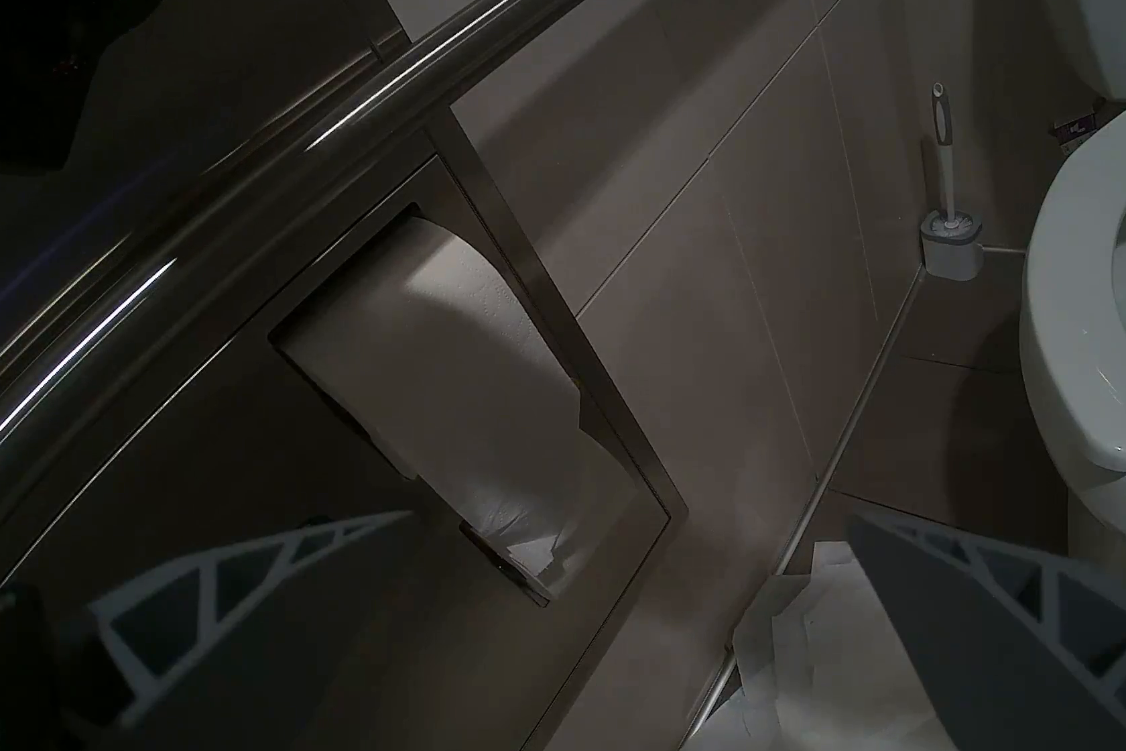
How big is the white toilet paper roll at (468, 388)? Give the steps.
True span ≈ 23.2 cm
Edges: (343, 264), (578, 498)
Apparent span = √((578 - 343)² + (498 - 264)²) = 332 px
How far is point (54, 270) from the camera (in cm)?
27.2
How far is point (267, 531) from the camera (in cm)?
37.2
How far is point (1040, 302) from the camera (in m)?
0.557
